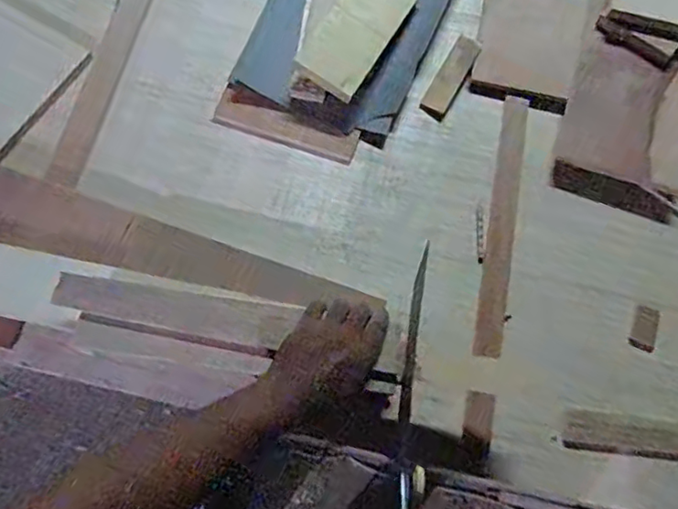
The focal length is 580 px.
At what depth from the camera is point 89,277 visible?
609 millimetres

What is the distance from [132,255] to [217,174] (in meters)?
0.151

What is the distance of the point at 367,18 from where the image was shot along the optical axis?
30.84 inches

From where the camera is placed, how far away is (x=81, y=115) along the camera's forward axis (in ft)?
2.516

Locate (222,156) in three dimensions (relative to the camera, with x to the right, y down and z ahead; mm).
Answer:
(-152, -129, 764)

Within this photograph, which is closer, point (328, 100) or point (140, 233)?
point (140, 233)

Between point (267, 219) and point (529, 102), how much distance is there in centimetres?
39.1

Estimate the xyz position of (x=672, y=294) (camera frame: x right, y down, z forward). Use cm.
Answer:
(40.9, 4.9, 71.7)

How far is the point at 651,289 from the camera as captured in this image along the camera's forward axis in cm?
72.1

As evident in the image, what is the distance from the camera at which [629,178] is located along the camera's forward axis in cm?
75.3

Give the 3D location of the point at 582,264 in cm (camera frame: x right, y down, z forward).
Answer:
(30.3, 1.2, 72.8)

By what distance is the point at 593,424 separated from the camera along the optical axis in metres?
0.678

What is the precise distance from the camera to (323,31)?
30.77 inches

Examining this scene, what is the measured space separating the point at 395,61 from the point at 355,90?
0.254ft

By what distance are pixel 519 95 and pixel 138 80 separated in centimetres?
51.6

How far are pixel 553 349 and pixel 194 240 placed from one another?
0.454 metres

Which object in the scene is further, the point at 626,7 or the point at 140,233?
the point at 626,7

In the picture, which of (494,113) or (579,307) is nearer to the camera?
(579,307)

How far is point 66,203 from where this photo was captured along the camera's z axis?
73.9cm

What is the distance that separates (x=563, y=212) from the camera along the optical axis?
0.747 metres

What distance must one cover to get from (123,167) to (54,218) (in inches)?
4.20
